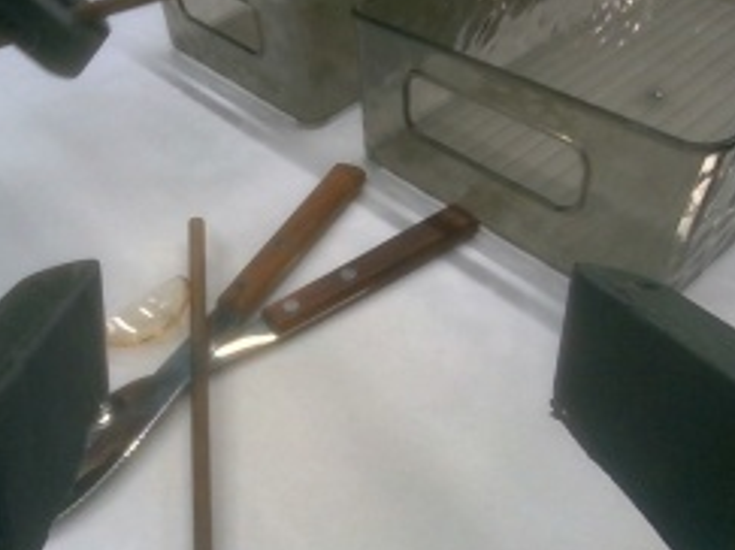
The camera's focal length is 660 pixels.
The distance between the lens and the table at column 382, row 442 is 0.22 metres.
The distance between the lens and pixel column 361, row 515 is 0.20 metres.
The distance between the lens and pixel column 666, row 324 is 0.08 metres.
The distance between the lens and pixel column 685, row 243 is 0.23 metres.
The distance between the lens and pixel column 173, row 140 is 0.35 metres.
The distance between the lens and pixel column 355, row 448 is 0.22 metres.
